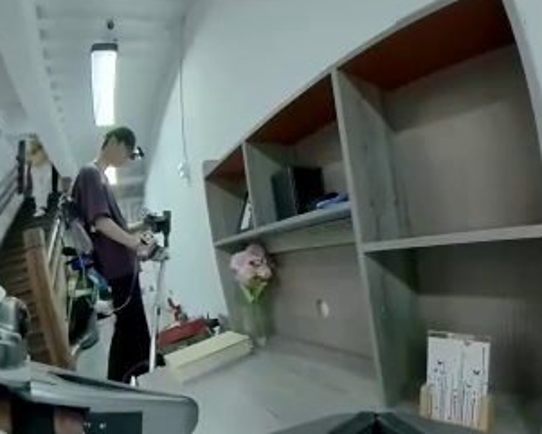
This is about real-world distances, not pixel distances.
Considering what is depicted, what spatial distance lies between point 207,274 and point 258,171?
1.277 m

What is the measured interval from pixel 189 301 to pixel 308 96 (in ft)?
7.668

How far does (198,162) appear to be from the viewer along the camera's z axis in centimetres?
168.1

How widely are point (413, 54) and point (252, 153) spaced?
406 millimetres

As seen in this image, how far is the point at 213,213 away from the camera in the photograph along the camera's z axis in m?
0.918

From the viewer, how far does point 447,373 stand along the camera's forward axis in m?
0.267

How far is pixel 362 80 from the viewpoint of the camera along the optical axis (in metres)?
0.425

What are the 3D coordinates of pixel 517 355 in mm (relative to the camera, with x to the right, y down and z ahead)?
(357, 199, 255)

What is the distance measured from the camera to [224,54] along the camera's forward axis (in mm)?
1276

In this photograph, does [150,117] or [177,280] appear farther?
[150,117]

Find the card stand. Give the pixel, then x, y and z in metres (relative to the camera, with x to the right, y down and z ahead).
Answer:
(458, 379), at (0.233, 0.209, 0.253)

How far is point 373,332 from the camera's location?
35.6 centimetres

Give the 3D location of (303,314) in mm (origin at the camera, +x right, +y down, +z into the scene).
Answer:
(83, 276, 755)

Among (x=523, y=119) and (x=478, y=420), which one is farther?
(x=523, y=119)

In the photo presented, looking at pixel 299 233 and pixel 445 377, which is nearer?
pixel 445 377

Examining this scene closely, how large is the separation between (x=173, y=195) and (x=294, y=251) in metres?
1.870

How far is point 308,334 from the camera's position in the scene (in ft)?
2.441

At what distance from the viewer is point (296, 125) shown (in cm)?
60.4
